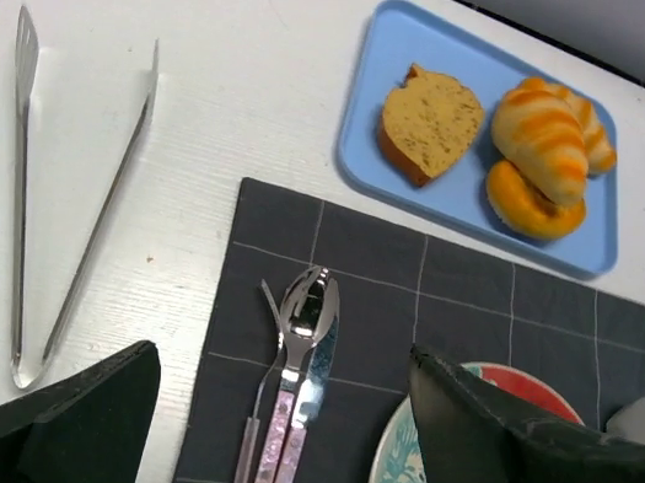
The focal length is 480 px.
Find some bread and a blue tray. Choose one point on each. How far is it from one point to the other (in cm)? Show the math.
Bread: at (429, 117), depth ≈ 44.5 cm
Blue tray: at (404, 36), depth ≈ 49.7 cm
Offset across the image ≈ 10.5 cm
Depth offset = 49.7 - 44.5 = 5.2 cm
Straight-line distance = √(offset across the image² + depth offset²) = √(10.5² + 5.2²) = 11.7 cm
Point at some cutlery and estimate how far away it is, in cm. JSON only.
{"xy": [312, 390], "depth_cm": 35.7}
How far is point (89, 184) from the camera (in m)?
0.358
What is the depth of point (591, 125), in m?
0.478
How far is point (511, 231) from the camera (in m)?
0.461
